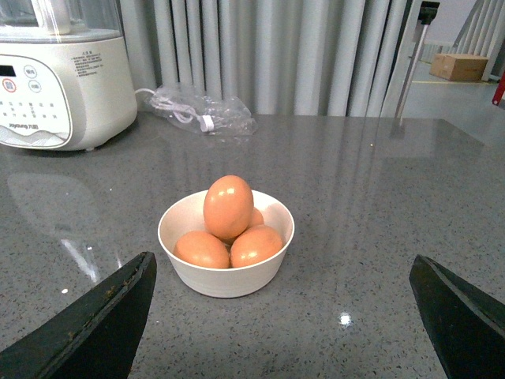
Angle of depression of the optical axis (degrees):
30
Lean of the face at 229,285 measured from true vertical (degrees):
16
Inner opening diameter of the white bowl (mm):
111
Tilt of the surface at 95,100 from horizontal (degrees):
89
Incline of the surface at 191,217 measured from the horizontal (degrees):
67
